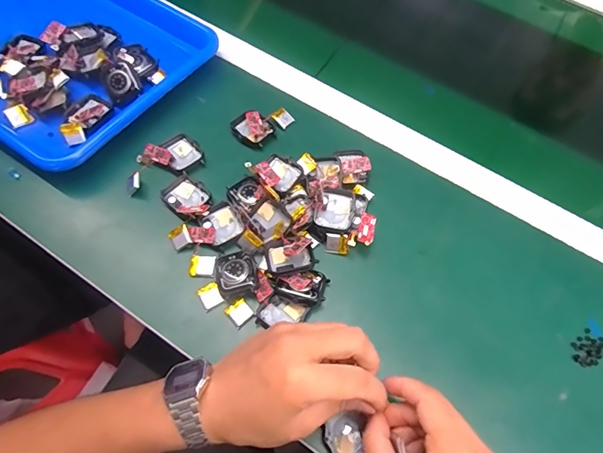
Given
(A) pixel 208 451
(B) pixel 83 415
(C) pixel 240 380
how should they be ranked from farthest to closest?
(A) pixel 208 451 → (B) pixel 83 415 → (C) pixel 240 380

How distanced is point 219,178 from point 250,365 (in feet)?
0.702

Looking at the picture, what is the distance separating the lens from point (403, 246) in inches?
15.69

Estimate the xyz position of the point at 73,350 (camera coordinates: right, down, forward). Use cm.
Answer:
(-48.0, 26.2, 88.3)

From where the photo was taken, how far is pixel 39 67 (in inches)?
18.11

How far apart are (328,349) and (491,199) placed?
0.865ft

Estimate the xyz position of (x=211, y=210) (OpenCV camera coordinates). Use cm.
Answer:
(-8.8, -1.6, 40.3)

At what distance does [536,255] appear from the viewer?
39.0 cm

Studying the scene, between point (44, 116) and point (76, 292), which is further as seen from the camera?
point (76, 292)

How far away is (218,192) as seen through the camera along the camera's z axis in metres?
0.417

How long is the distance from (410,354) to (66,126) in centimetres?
40.7

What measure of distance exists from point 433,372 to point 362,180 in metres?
0.202

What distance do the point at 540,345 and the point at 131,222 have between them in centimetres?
40.2

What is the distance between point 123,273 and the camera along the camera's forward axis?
374 mm

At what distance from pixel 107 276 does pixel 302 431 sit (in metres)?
0.221

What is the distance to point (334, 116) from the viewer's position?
0.474m

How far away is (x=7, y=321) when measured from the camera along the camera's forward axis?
0.581m

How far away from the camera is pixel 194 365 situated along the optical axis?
295 mm

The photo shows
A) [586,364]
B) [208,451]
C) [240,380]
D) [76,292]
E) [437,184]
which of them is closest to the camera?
[240,380]

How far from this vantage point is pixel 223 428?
26.9 cm

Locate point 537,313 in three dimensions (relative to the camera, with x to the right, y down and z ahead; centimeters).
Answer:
(22.2, 8.1, 36.4)

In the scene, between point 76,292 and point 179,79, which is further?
point 76,292
